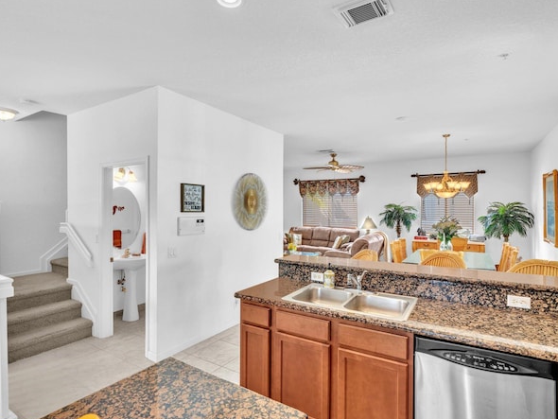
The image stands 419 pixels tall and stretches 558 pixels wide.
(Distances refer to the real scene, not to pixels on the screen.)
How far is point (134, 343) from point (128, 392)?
291cm

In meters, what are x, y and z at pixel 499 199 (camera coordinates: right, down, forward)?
(4.91, -0.23, 7.59)

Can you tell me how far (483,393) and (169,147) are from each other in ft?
9.81

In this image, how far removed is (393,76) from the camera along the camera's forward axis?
2.95m

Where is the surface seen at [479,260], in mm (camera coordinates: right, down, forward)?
(2387, 608, 4046)

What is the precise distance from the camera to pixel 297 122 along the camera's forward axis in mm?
4485

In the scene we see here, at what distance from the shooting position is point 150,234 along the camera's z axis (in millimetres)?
3190

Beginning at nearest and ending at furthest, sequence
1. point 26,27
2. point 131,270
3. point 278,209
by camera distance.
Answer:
point 26,27
point 131,270
point 278,209

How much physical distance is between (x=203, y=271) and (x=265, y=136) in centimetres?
212

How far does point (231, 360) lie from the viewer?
3.22 m

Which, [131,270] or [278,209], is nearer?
[131,270]

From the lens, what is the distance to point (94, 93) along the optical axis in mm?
3283

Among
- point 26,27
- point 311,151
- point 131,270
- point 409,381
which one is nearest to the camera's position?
point 409,381

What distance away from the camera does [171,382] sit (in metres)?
1.12

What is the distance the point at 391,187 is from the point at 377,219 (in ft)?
2.96

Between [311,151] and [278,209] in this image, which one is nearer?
[278,209]

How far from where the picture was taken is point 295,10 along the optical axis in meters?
1.96

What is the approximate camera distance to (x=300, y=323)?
2115 mm

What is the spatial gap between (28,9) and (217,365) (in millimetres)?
2982

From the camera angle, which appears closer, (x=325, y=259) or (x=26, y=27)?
(x=26, y=27)

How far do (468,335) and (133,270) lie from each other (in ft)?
12.7

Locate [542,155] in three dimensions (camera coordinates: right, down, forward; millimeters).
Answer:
(4493, -919, 5852)

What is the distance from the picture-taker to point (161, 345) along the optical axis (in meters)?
3.21
